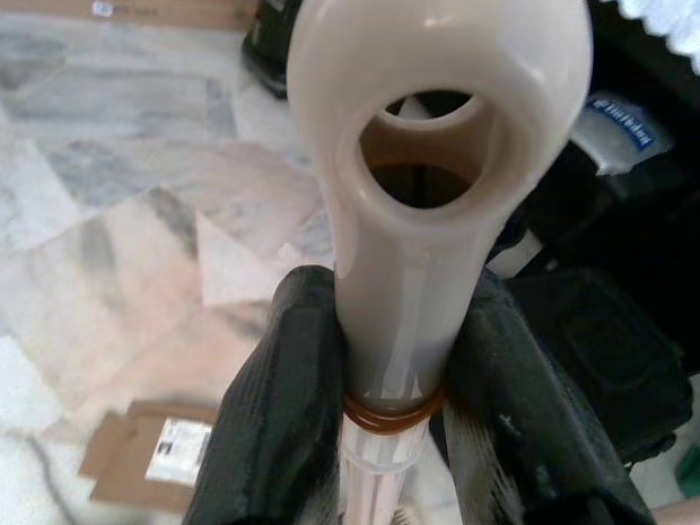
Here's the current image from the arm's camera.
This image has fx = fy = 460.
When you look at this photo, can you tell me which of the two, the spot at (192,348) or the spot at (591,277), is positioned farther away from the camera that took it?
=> the spot at (591,277)
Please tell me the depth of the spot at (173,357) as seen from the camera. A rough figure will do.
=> 34 in
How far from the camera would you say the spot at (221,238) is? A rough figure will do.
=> 42 in
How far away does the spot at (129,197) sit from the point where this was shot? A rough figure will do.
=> 41 in
